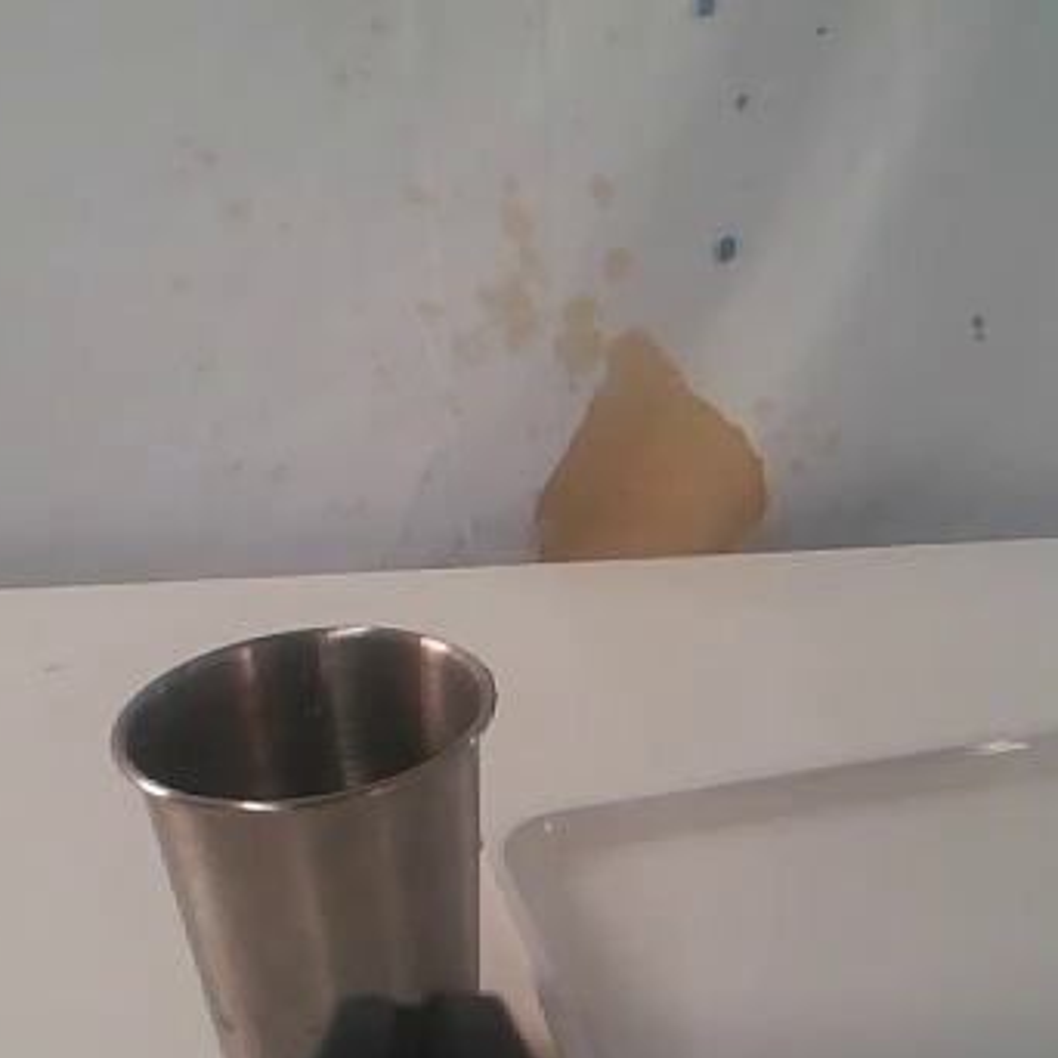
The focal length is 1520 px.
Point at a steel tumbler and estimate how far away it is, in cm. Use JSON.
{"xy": [301, 836], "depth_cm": 30.3}
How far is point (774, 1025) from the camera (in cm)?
40.6
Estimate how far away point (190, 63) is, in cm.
64.4
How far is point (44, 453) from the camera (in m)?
0.723
